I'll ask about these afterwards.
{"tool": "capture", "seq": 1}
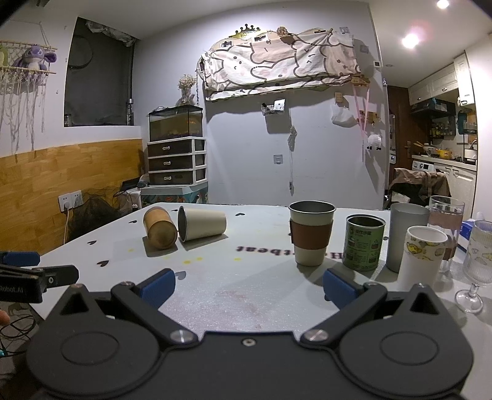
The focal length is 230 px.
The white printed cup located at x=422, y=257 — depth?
It's about 223 millimetres away.
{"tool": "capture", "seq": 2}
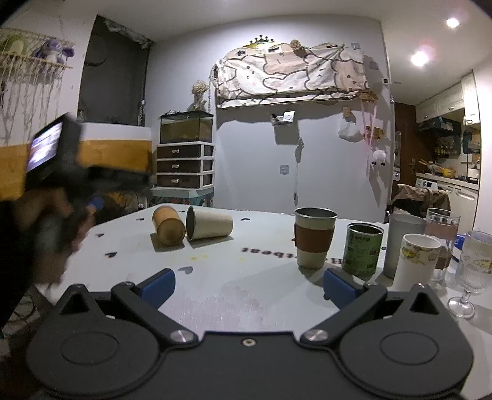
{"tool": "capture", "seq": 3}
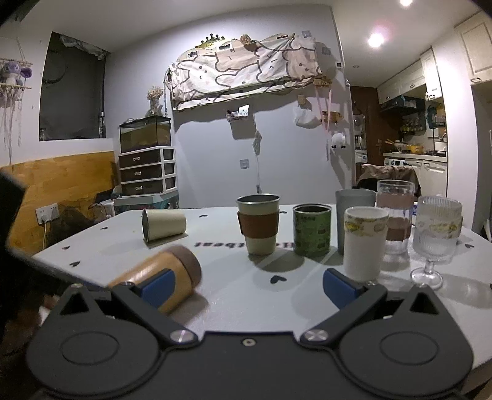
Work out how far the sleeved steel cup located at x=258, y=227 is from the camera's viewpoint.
Looks like 402 millimetres.
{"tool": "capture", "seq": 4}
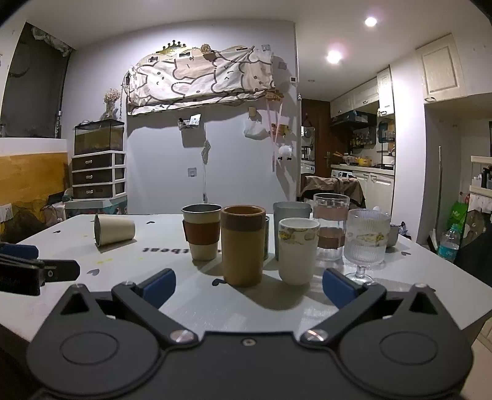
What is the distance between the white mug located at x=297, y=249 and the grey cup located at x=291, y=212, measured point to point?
Roughly 100 millimetres in a straight line.
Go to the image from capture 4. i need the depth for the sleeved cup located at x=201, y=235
Maybe 428 millimetres.
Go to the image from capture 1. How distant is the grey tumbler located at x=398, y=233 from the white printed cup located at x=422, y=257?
It comes to 103 millimetres.
